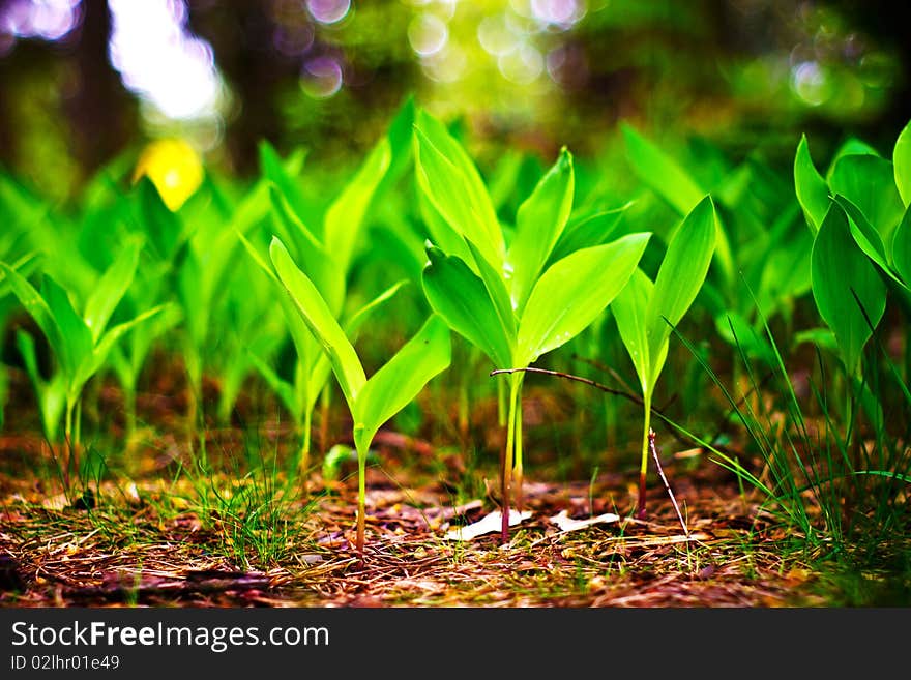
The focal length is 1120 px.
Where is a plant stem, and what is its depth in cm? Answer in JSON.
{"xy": [508, 460], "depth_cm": 49.3}
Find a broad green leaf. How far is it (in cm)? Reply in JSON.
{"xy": [844, 284], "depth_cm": 48.5}
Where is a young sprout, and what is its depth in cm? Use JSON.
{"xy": [515, 274], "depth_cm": 51.7}
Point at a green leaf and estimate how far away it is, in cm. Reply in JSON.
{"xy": [681, 275], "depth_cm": 50.0}
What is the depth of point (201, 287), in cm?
64.3
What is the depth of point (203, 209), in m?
0.701
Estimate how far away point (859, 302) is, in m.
0.476
